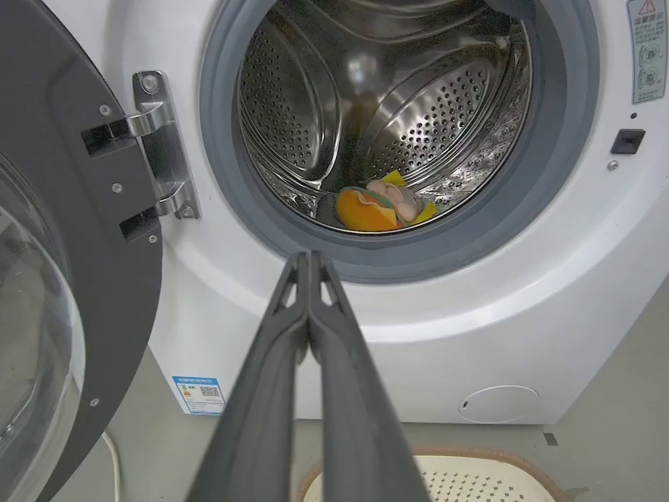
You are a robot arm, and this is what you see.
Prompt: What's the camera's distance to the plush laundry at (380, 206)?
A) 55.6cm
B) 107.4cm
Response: A

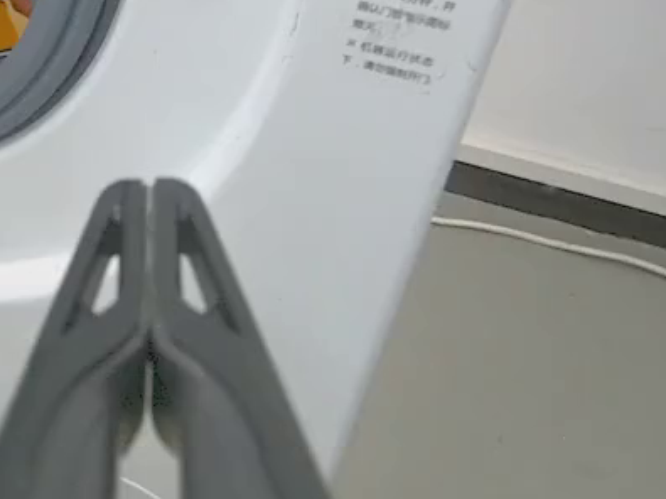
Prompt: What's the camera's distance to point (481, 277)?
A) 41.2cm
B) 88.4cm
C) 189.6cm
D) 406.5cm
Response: B

